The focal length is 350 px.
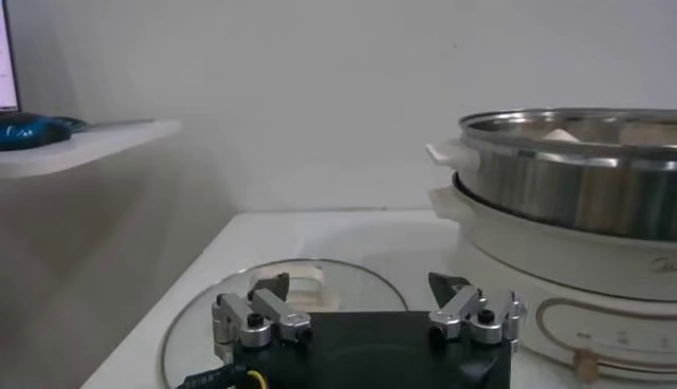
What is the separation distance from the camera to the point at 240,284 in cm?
49.6

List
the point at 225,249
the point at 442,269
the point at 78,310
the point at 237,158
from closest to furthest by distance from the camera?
1. the point at 442,269
2. the point at 225,249
3. the point at 237,158
4. the point at 78,310

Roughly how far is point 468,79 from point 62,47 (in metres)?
0.78

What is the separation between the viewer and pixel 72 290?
842 millimetres

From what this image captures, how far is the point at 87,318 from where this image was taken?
0.87 metres

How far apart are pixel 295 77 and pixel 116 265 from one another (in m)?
0.61

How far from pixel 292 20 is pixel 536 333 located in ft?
2.01

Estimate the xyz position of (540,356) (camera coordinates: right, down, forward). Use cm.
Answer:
(19.9, 16.0, 34.6)

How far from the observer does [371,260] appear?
21.67 inches

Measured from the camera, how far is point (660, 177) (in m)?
0.25

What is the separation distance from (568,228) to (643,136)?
267 mm

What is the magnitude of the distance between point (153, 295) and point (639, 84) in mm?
1133

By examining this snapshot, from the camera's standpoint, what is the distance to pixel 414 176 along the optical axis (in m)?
0.72

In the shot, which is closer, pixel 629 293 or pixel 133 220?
pixel 629 293

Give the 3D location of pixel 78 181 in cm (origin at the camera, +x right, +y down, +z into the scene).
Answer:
(-57.3, -3.6, 74.8)

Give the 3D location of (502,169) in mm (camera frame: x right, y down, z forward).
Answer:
(151, -26, 325)

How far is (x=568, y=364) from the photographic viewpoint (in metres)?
0.32

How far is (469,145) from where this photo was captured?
1.207 ft

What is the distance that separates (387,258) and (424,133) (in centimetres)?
28.1

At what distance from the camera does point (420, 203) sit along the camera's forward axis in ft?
2.43

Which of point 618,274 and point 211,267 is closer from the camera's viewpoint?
point 618,274

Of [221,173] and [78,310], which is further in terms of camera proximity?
[78,310]

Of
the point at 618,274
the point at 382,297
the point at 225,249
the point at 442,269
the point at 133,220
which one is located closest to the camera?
the point at 618,274
